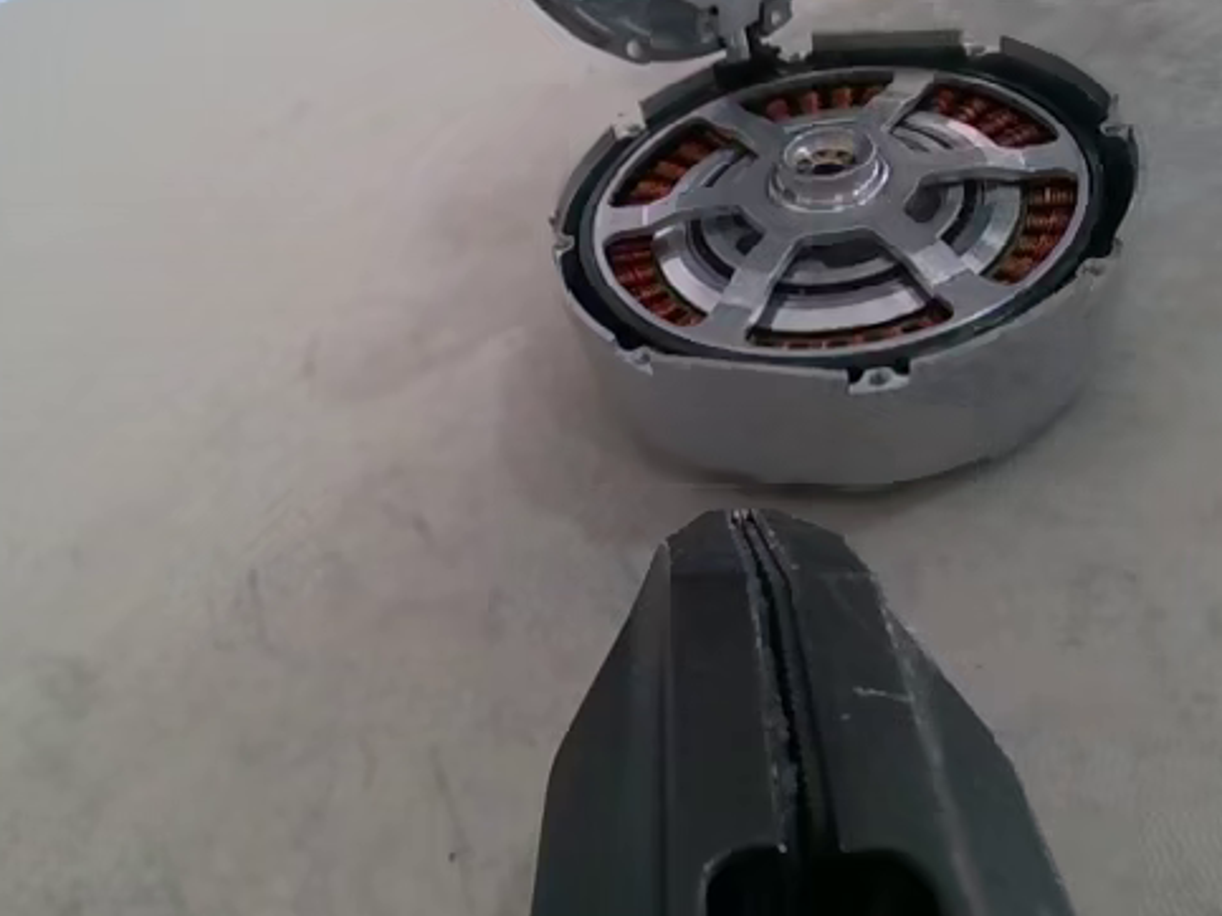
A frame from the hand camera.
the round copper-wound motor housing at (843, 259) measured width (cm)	8.4
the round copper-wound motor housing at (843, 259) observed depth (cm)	14.6
